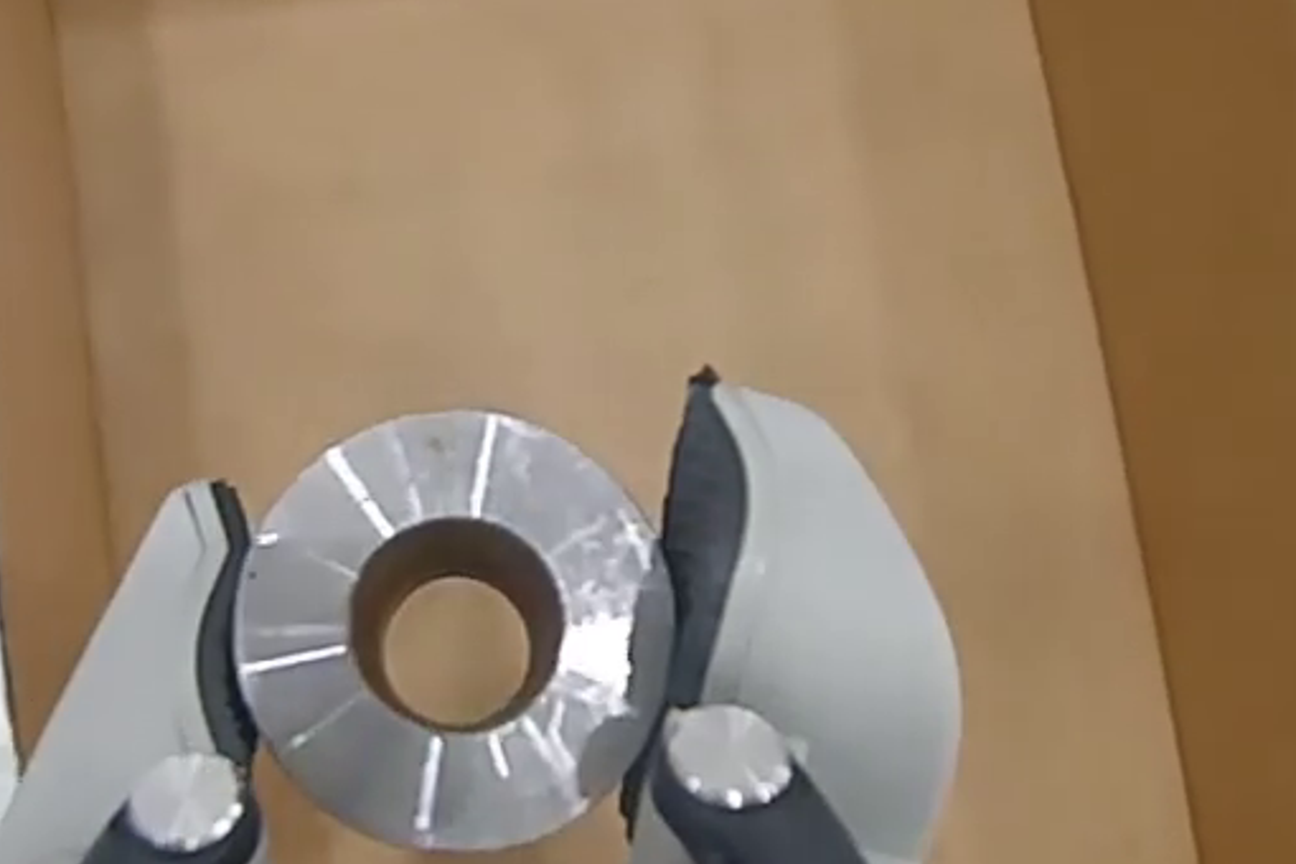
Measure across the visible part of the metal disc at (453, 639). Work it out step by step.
Physical size ≈ 4.0 cm
Opposite edges: (453, 412), (453, 850)
Apparent size = 850 - 412 = 438 px
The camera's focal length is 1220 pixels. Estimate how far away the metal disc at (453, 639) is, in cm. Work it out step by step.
Distance from the camera = focal length × physical size / apparent size = 1220 × 4.0 / 438 = 11.1 cm
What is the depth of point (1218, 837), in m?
0.227
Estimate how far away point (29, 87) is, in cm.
21.1
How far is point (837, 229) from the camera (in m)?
0.241
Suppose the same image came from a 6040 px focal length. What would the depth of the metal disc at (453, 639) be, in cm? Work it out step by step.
Distance from the camera = focal length × physical size / apparent size = 6040 × 4.0 / 438 = 55.2 cm
